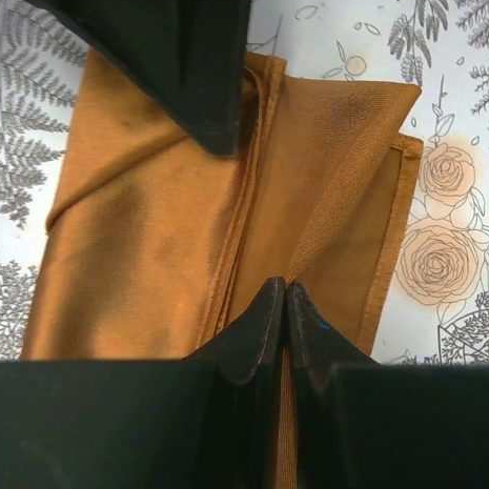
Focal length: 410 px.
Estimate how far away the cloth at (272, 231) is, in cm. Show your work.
True size ≈ 15.0 cm
Opposite edges: (58, 189), (395, 256)
Apparent size = √((395 − 58)² + (256 − 189)²) = 344 px
Distance from the camera = focal length × true size ÷ apparent size = 410 × 15.0 ÷ 344 = 17.9 cm
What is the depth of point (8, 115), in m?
0.188
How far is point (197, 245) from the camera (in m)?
0.183
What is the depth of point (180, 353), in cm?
18.2
